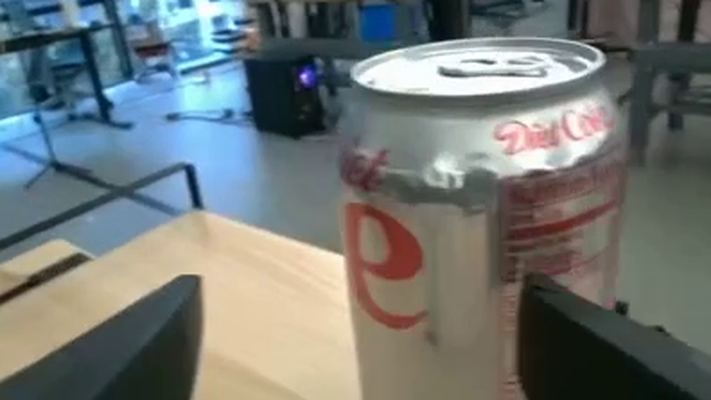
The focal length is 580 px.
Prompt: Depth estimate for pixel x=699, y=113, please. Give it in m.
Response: Looks like 2.987m.

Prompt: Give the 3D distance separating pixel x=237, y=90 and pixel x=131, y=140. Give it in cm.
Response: approx 108.7cm

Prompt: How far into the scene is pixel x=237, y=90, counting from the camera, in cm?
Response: Depth: 466.1cm.

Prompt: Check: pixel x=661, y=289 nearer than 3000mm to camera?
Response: yes

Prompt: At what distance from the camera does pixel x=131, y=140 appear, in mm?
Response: Estimated at 3873mm.

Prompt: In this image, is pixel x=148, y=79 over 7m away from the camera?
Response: no

